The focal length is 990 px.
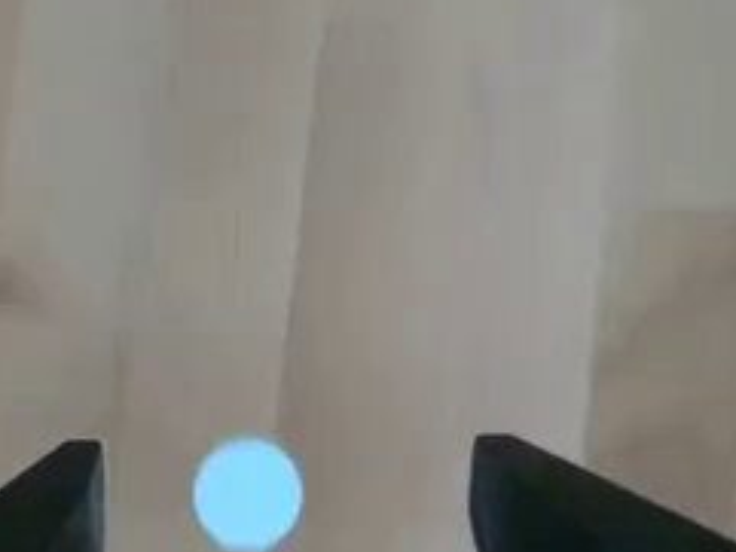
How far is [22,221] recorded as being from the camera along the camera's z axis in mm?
293

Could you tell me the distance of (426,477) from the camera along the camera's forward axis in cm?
30.1

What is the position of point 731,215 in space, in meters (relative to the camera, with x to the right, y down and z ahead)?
(0.107, -0.018, 0.320)

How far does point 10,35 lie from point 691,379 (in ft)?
0.764

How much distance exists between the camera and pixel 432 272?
1.007 ft

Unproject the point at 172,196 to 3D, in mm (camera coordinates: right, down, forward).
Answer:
(-60, -24, 299)

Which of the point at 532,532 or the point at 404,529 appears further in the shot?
the point at 404,529

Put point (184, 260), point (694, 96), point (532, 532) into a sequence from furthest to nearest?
point (694, 96)
point (184, 260)
point (532, 532)

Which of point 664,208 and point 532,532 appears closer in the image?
point 532,532

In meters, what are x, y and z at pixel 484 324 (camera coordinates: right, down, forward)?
(0.033, 0.015, 0.308)

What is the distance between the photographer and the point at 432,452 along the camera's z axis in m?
0.302

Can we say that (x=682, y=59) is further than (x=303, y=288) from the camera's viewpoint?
Yes

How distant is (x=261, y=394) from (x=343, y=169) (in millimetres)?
73

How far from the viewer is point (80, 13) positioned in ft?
0.987

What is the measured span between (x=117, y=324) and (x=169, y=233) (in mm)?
32

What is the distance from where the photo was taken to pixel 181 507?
0.954ft

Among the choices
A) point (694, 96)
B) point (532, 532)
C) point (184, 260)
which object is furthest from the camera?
point (694, 96)

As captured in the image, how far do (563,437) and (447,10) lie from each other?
0.135 metres

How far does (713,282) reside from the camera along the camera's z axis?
1.041ft

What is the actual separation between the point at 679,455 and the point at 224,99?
174mm

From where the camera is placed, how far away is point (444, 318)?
12.05 inches

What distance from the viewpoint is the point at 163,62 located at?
0.993ft

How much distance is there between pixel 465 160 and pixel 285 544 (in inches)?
5.06
